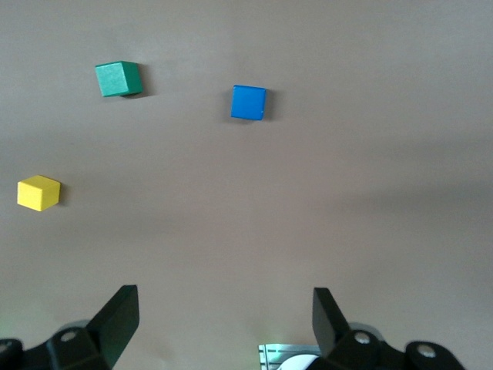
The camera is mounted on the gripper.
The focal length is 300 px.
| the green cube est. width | 6.5 cm. |
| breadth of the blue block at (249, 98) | 5.1 cm. |
